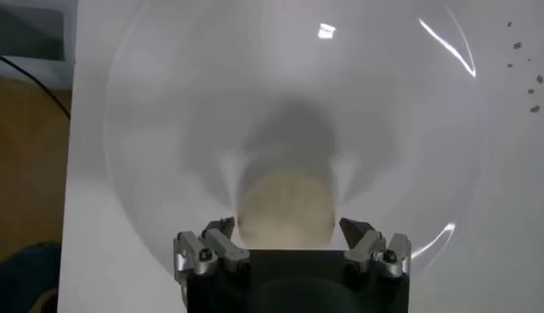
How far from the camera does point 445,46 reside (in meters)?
0.25

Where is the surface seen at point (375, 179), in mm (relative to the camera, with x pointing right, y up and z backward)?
(93, -21, -259)

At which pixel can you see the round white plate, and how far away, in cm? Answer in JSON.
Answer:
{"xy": [425, 102], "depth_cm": 25.8}

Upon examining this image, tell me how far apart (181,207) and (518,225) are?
32.5 cm

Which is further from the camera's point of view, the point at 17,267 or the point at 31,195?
the point at 31,195

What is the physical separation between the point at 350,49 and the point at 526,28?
0.585ft

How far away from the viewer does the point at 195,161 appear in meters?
0.24

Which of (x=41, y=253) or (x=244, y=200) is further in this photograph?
(x=41, y=253)

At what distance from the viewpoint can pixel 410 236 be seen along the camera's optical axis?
0.858 ft

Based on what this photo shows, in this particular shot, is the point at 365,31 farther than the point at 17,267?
No

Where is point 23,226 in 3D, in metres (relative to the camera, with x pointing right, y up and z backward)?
(-0.839, -0.229, -0.920)

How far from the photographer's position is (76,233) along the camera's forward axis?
23.8 cm

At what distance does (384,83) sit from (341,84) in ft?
0.13

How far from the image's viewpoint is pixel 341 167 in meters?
0.26

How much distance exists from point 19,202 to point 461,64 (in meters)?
1.24

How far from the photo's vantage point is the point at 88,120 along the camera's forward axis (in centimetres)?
23.7

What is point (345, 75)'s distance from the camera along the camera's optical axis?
253 millimetres

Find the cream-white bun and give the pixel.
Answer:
(285, 208)

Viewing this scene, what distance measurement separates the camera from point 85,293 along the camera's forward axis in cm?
23.9
